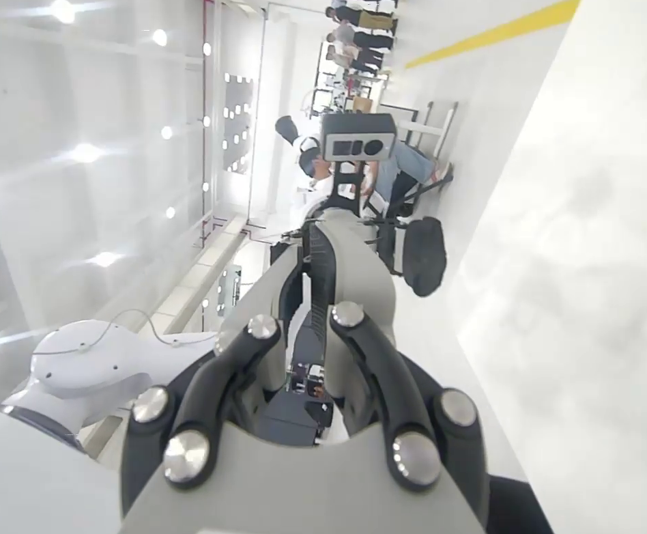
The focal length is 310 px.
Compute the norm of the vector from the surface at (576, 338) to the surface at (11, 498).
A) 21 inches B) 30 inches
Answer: A
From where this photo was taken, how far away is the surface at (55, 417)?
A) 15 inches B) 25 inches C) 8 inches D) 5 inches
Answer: A
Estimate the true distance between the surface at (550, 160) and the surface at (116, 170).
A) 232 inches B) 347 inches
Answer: A
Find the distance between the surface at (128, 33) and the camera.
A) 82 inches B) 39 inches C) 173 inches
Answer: C
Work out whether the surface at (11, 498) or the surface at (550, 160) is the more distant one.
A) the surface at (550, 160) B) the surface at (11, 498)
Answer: A
